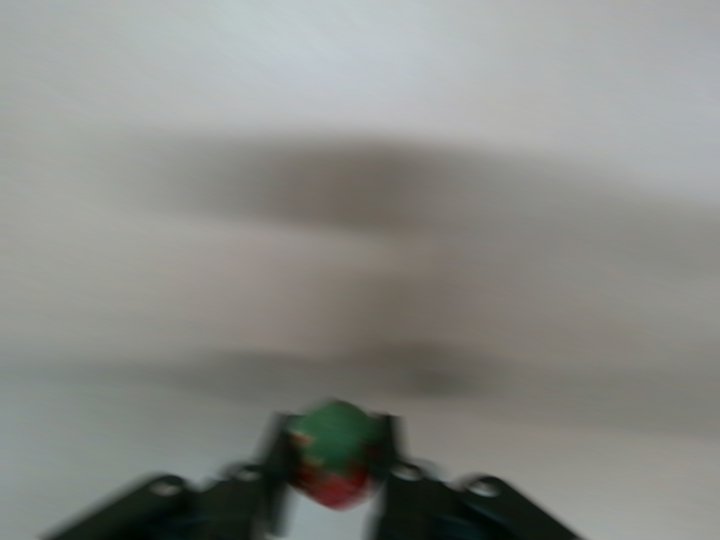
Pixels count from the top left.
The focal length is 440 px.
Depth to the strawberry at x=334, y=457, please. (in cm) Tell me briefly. 13.3cm.
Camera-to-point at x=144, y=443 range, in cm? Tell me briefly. Roughly 22.3cm.
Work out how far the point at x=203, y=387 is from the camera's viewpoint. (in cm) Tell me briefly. 21.1cm, roughly.
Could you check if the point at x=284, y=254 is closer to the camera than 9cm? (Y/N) N
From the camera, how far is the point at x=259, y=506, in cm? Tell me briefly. About 9.8cm from the camera.
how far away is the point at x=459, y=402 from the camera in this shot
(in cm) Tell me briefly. Approximately 21.9cm.
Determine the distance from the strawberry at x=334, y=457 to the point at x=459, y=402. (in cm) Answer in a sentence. The distance is about 10.4cm.
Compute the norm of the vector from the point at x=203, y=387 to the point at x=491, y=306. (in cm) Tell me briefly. About 14.3cm apart.
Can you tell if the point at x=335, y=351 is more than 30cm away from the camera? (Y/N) N
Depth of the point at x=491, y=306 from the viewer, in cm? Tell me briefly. Maybe 19.9cm.
